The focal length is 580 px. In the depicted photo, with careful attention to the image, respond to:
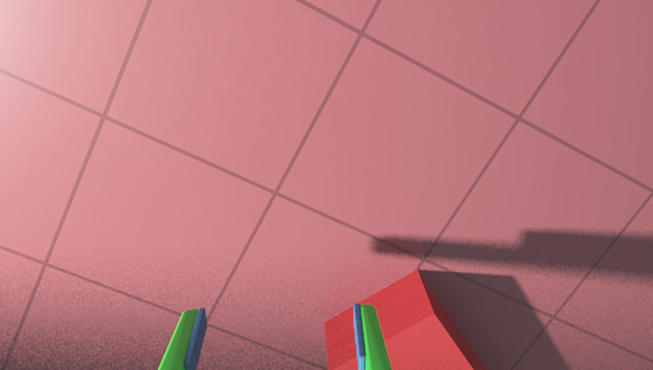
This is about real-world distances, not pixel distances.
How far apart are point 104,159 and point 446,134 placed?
0.092 meters

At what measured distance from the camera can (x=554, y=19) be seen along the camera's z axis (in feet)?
0.487

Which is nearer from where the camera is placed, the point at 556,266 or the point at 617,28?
the point at 617,28

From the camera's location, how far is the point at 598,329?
0.624 feet

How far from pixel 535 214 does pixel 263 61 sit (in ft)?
0.295

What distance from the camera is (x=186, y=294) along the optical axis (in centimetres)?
17.5

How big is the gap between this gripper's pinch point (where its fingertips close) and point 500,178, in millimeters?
75

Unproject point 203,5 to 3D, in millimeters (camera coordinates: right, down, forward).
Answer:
(-30, -44, 142)

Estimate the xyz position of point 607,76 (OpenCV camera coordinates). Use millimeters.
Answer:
(75, -29, 155)

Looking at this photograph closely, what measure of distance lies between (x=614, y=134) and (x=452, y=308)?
0.229 feet

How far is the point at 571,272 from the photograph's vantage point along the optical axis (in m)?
0.180

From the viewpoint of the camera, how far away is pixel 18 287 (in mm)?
170

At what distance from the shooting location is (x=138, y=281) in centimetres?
17.2

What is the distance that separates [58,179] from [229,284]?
56 millimetres

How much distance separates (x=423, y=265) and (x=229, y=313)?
0.061 metres

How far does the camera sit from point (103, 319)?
17.7 cm

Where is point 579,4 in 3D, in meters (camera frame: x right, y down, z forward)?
(0.064, -0.046, 0.147)

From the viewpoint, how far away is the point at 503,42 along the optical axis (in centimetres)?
15.0

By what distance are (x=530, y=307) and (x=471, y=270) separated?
0.082 feet

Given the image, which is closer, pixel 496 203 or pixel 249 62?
pixel 249 62

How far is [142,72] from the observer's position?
0.483 ft

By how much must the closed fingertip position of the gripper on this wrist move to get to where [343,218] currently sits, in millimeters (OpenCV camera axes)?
(16, -20, 35)
